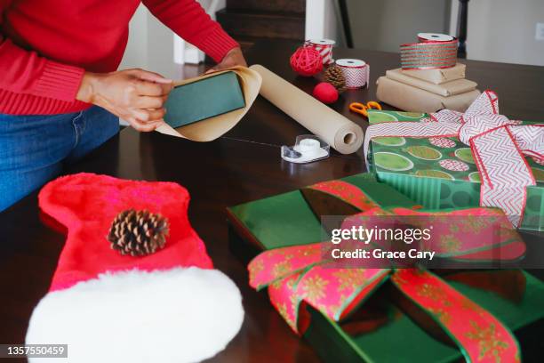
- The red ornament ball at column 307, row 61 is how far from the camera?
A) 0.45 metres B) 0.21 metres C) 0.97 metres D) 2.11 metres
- D)
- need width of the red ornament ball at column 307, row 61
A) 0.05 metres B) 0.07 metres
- B)
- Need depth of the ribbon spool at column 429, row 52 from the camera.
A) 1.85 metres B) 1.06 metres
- A)
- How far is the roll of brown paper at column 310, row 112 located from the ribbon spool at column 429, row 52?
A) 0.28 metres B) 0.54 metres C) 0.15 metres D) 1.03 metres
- A)
